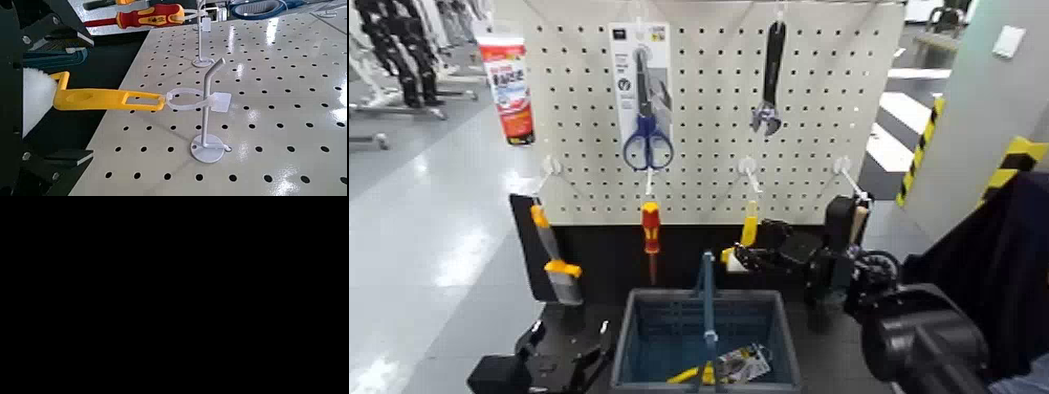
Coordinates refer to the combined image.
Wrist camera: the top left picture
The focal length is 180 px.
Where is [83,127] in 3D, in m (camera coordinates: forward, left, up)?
(0.246, 0.126, -0.040)

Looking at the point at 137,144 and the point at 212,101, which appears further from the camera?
the point at 137,144

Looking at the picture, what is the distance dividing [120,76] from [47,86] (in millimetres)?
181

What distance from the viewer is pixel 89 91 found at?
14.4 cm

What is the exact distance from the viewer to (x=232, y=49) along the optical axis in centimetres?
33.3

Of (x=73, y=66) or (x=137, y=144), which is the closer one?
(x=137, y=144)

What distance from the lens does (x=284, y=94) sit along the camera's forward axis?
0.222 meters

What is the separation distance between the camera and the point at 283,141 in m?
0.173

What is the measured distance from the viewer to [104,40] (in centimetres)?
51.2

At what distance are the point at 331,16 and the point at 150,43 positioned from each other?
41.0 cm

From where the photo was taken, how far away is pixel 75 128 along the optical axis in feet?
0.812

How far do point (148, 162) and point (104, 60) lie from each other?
31.4 centimetres

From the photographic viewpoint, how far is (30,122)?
0.501 ft

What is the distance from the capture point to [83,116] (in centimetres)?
26.6

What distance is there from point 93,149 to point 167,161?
8.6 centimetres

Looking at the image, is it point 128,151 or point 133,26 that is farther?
point 133,26

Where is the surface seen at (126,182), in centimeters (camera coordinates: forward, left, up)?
(16.1, 4.4, -7.7)
